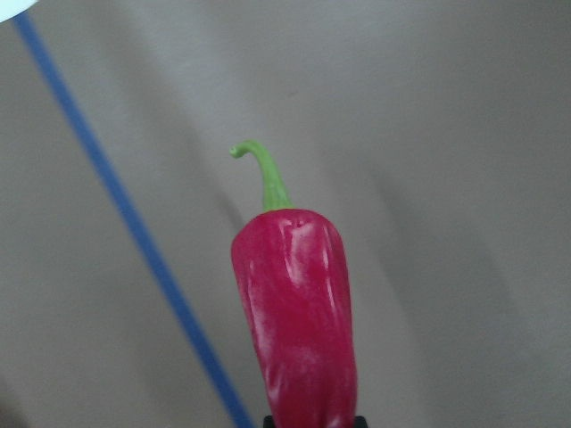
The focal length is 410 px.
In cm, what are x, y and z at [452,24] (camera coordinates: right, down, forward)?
(10.1, -11.6, 25.0)

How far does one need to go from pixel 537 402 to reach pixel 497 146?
0.15 meters

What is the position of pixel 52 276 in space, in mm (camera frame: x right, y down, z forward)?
(-136, 36, 242)

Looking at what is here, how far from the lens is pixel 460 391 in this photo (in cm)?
23.1

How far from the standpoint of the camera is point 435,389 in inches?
9.04

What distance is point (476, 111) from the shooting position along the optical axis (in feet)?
0.80

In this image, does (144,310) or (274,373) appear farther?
(144,310)

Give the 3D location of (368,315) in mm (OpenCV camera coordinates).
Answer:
(47, 56, 234)

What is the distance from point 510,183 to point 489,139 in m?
0.03

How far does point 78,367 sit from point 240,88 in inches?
7.43

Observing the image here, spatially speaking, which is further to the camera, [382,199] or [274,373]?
[382,199]

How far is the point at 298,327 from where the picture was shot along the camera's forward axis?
115 millimetres

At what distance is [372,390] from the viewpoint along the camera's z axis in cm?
23.0

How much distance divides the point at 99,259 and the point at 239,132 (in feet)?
0.36

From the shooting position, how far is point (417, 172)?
0.24m

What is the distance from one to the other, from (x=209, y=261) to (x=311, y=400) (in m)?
0.14

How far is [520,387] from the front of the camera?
23.5cm

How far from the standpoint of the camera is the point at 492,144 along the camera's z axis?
0.24 meters

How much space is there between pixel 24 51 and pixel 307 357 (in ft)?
0.84

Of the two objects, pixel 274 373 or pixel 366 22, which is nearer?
pixel 274 373

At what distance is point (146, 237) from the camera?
24.3cm
